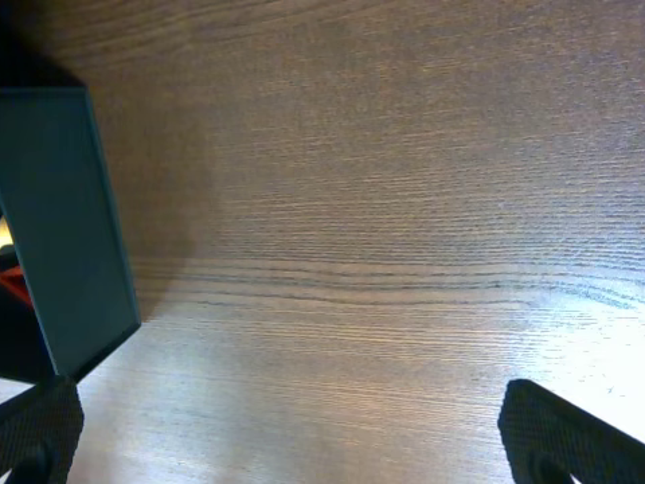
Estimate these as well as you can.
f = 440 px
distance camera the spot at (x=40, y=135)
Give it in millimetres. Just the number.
241

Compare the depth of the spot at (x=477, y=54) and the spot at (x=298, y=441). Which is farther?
spot at (x=298, y=441)

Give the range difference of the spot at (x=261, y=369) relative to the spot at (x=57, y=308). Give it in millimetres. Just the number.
70

